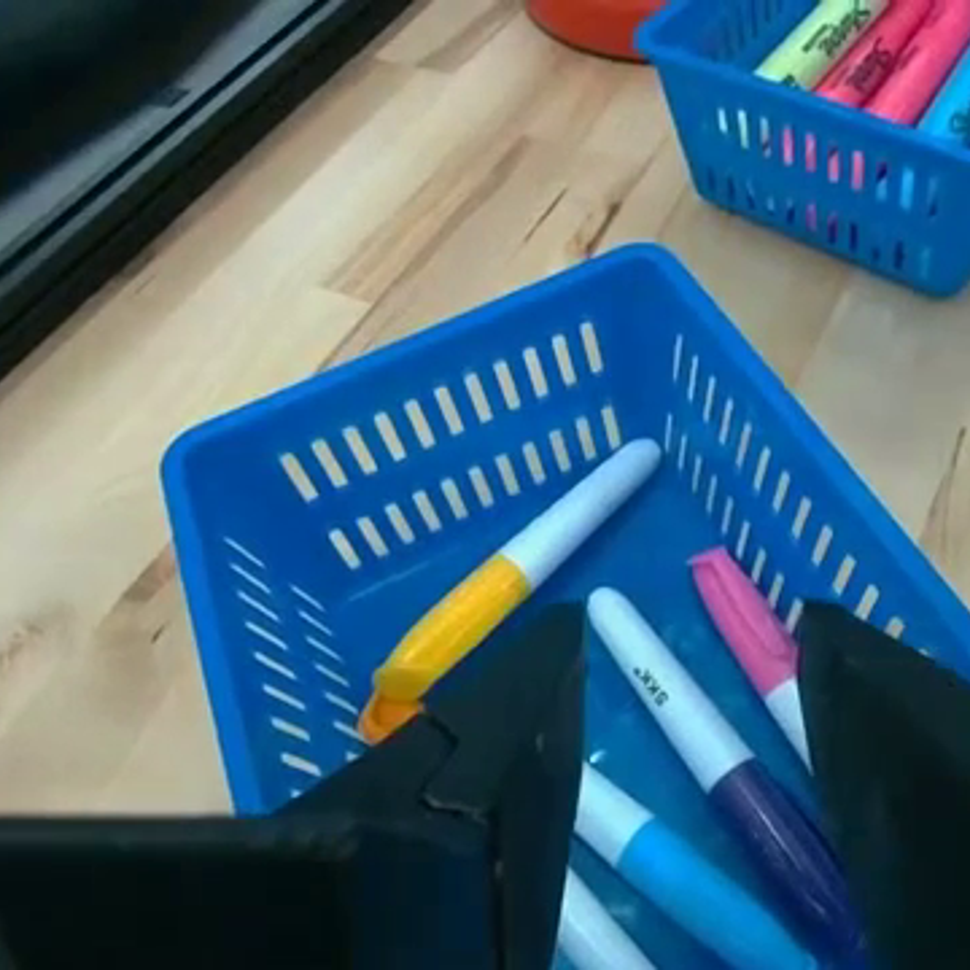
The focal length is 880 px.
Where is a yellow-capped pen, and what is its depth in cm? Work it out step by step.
Position in the image: (489, 594)
Edges: (361, 723), (638, 440)
Size in the image = sqrt((638 - 361)^2 + (723 - 440)^2) = 396 px
True size ≈ 9.1 cm
Distance from the camera = focal length * true size / size in the image = 880 * 9.1 / 396 = 20.2 cm
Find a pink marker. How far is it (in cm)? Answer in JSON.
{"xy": [763, 648], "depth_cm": 18.2}
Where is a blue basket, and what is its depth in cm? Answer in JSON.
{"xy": [920, 233], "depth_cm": 22.9}
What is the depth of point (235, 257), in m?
0.289
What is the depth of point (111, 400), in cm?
25.9
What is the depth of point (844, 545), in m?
0.154
